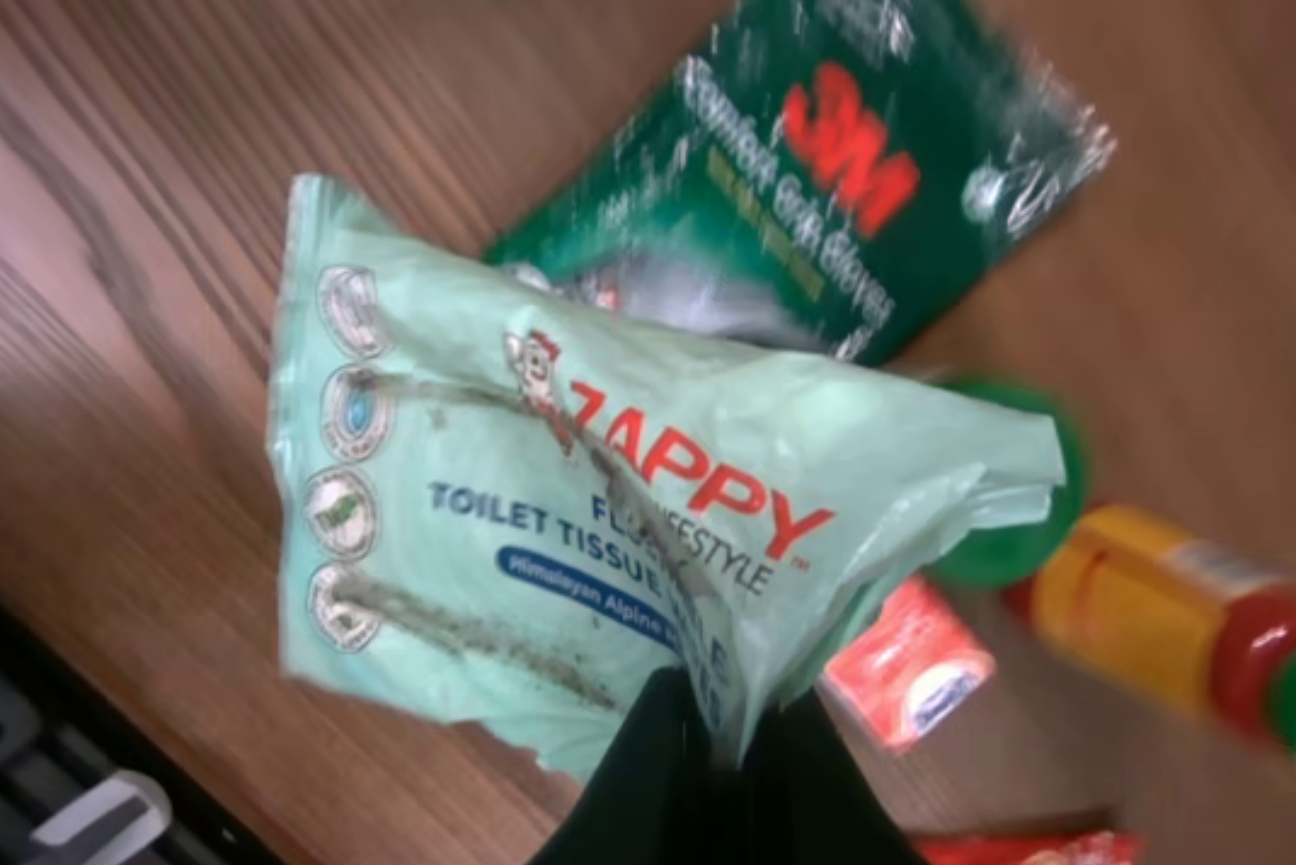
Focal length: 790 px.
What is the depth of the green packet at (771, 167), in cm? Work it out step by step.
Physical size ≈ 13.1 cm
Endpoints: (674, 71), (927, 321)
Size in pixels = √((927 − 674)² + (321 − 71)²) = 356 px
Depth = focal length × physical size / size in pixels = 790 × 13.1 / 356 = 29.1 cm
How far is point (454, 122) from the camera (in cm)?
28.1
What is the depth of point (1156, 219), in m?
0.336
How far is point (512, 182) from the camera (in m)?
0.287
